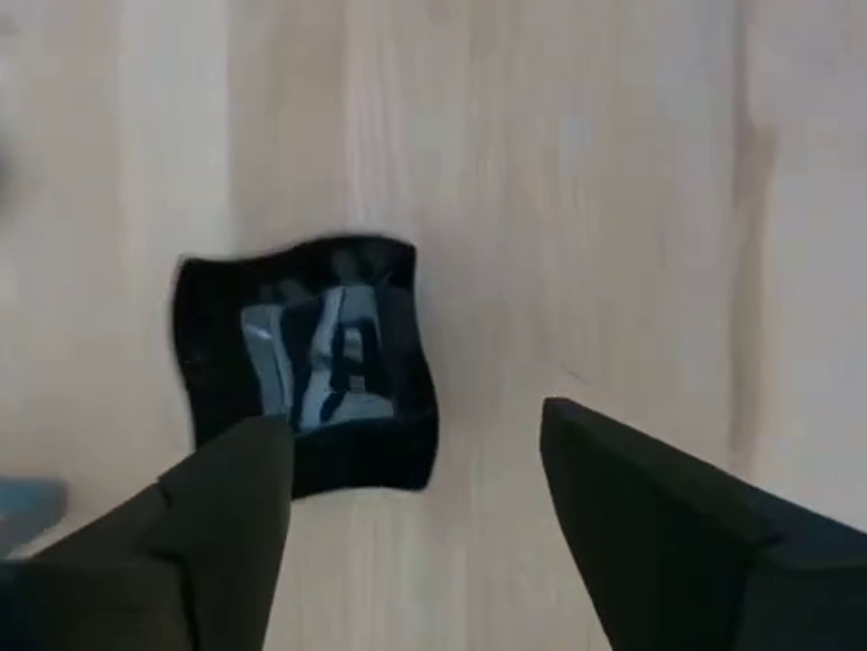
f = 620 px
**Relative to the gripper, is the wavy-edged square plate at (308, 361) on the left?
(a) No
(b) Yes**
(b) Yes

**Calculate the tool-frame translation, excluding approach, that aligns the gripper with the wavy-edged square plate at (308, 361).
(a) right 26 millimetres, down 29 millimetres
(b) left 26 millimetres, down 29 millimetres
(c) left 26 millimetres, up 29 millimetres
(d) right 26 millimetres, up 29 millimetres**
(b) left 26 millimetres, down 29 millimetres

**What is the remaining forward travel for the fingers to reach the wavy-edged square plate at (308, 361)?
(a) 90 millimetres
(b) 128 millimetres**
(a) 90 millimetres

